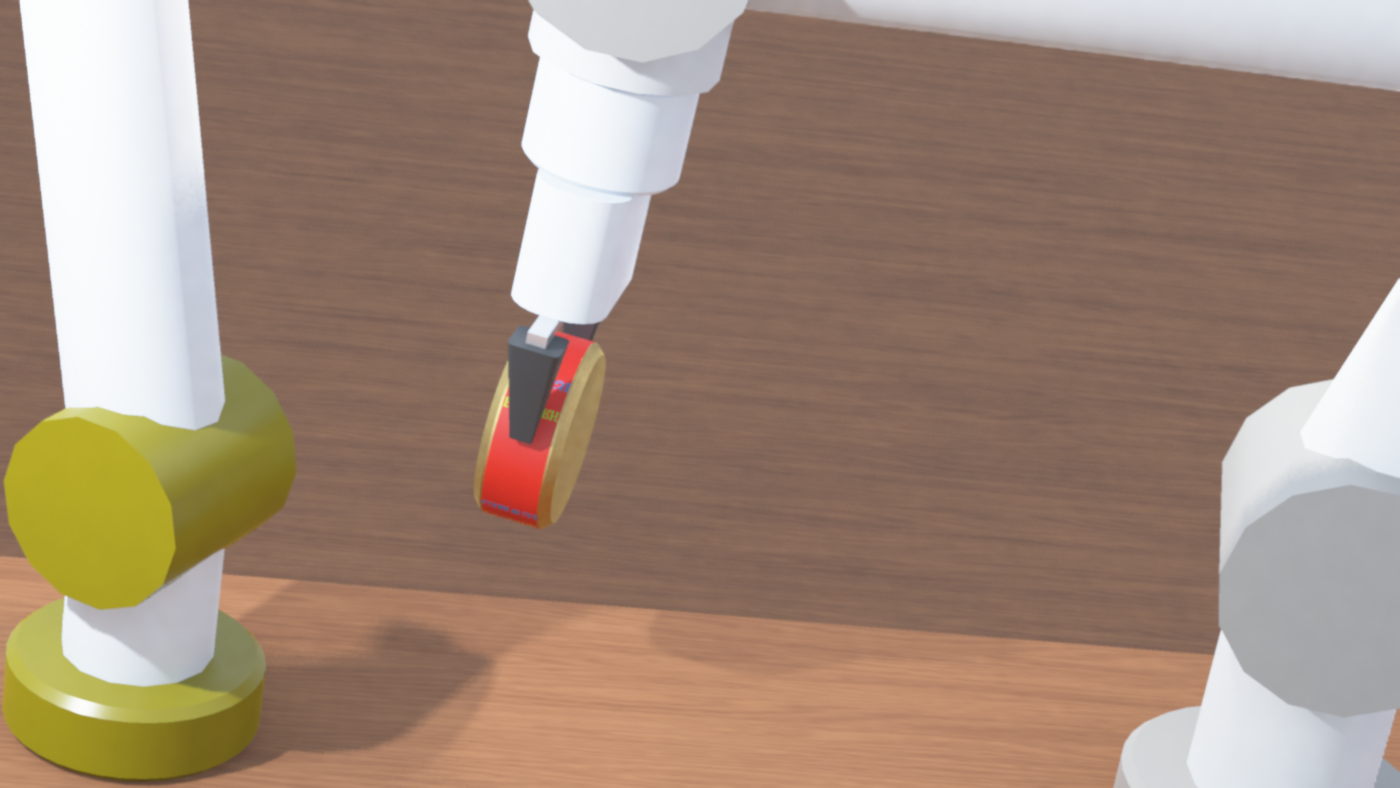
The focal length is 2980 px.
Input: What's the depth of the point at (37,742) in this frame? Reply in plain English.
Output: It's about 1.24 meters away.
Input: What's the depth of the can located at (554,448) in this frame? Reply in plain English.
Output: It's about 1.26 meters away.
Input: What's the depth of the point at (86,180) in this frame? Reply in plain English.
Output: It's about 1.16 meters away.
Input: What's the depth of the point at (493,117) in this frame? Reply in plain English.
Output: It's about 4.64 meters away.
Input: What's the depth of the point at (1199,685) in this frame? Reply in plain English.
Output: It's about 1.46 meters away.
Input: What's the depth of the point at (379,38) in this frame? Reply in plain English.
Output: It's about 4.91 meters away.
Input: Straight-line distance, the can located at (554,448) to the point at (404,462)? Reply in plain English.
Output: Roughly 2.26 meters in a straight line.
